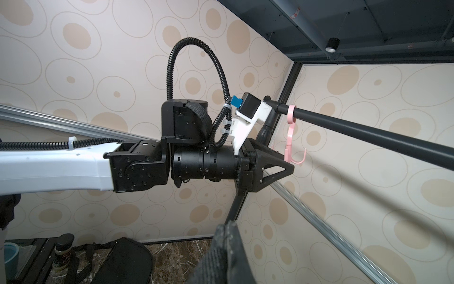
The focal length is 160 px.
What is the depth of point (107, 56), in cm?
46.4
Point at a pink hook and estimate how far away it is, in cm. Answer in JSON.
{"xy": [290, 120], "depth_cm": 29.3}
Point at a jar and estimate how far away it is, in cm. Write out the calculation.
Pixel: (63, 244)
Edges: (58, 270), (66, 233)
Span in the image = √((66 − 58)² + (270 − 233)²) = 38 px
Physical span ≈ 11.3 cm
Distance from the camera = focal length × physical span / span in the image = 160 × 11.3 / 38 = 47.6 cm
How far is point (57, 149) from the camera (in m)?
0.212
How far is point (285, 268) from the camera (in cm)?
63.6
